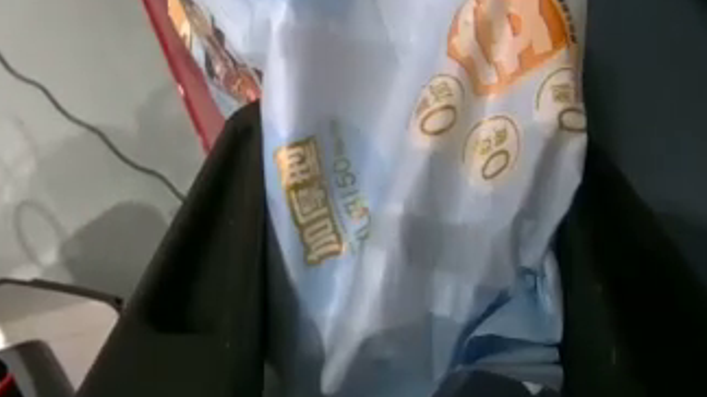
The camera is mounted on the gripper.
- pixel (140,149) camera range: 108.8 cm
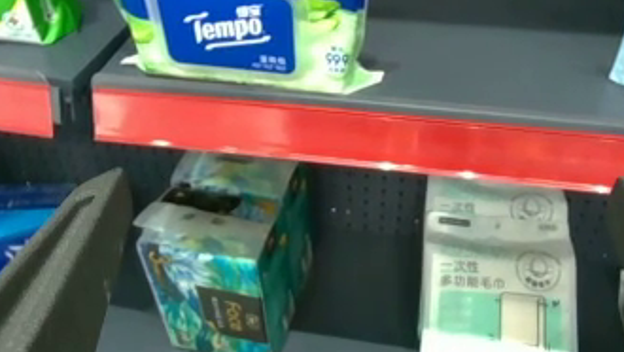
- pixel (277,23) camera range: 42.1 cm
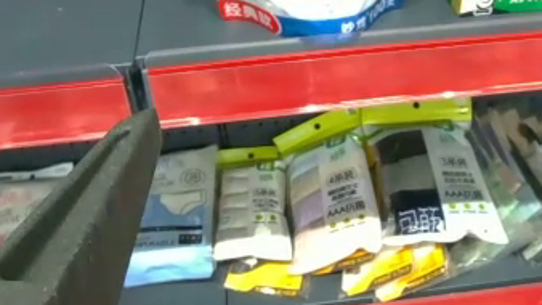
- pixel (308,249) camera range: 66.5 cm
